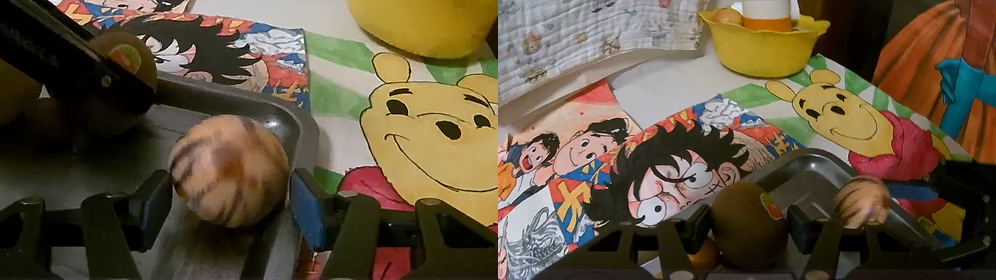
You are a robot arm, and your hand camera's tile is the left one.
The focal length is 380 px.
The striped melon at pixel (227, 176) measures 44 millimeters across.
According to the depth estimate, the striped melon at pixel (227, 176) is 132 millimeters from the camera.
